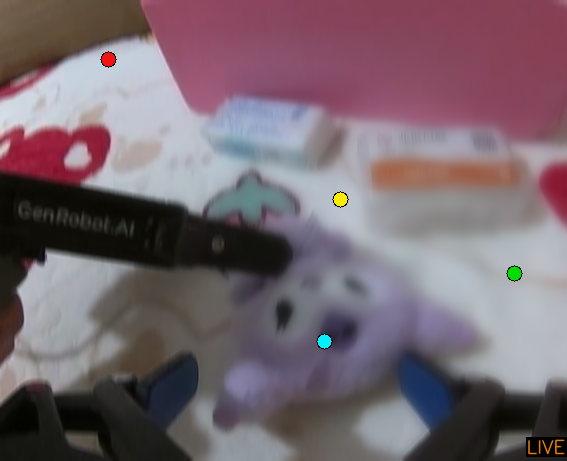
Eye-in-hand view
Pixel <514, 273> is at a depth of 7.0 in.
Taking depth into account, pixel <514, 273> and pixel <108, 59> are 19.3 in apart.
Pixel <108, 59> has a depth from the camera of 17.2 in.
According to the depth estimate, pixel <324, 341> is 5.3 in from the camera.
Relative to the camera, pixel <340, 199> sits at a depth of 9.2 in.
